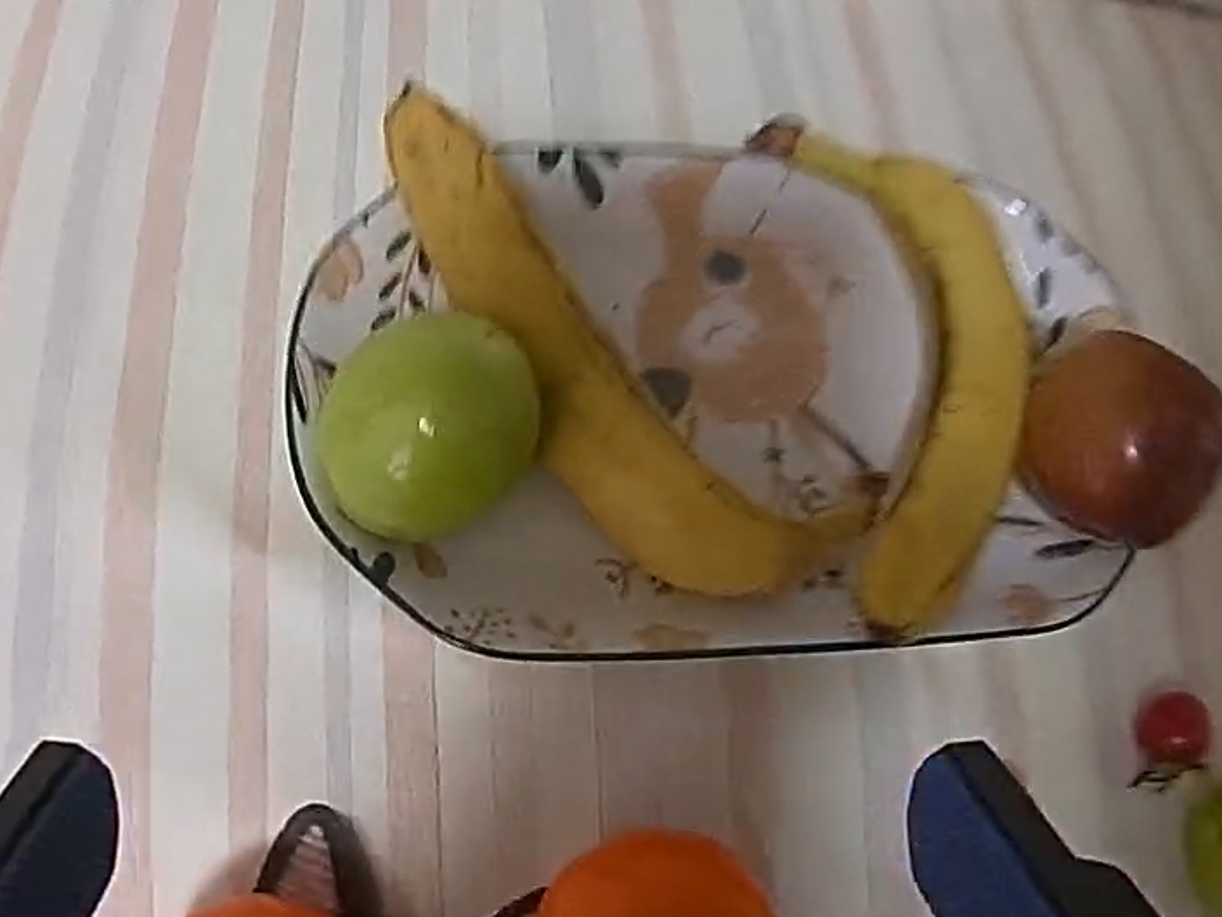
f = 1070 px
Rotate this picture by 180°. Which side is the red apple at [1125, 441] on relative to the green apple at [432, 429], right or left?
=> left
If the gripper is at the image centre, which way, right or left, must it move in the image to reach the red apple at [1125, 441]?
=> right
